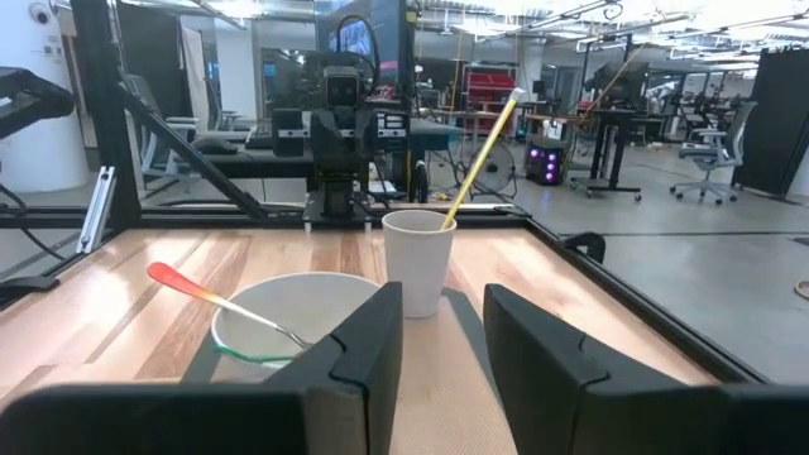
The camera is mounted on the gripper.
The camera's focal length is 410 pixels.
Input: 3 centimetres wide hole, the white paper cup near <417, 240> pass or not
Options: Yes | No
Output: No
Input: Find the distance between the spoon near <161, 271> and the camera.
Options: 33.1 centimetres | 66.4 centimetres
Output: 33.1 centimetres
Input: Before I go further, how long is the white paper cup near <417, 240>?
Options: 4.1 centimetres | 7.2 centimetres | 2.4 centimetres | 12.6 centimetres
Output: 12.6 centimetres
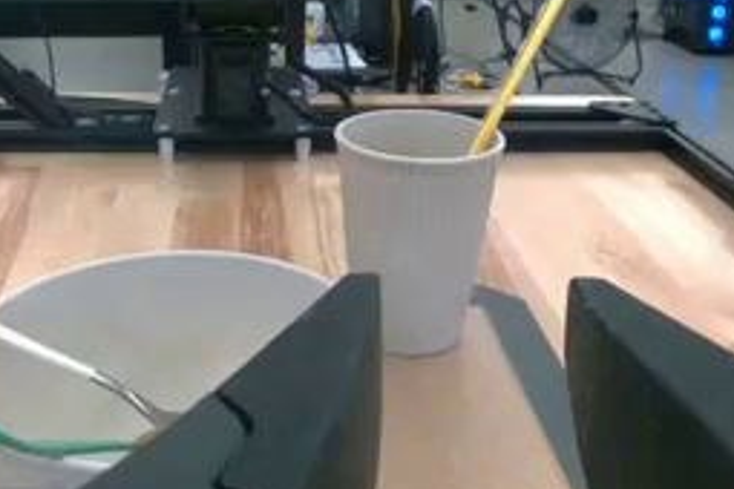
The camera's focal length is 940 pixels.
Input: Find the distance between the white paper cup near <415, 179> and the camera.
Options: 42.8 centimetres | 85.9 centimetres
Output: 42.8 centimetres
